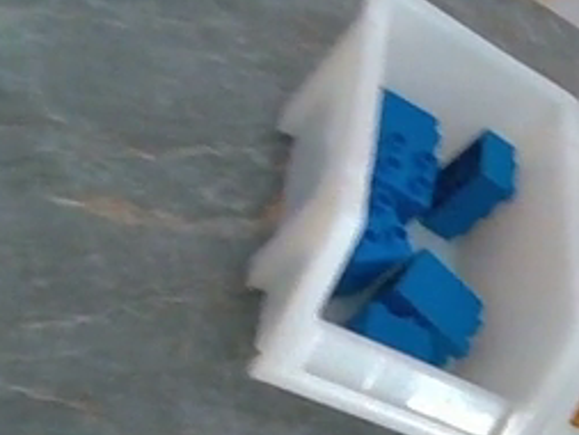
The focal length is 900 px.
Q1. Which way does the blue lego at x=378, y=321 slide in the picture if it's pulled away from the blue blocky plastic brick at x=479, y=182, left or right?
A. left
B. right
A1. A

Q2. If the robot clears objects from right to left in the image, which does it pick first, the blue blocky plastic brick at x=479, y=182 or the blue lego at x=378, y=321?
A. the blue blocky plastic brick
B. the blue lego
A2. A

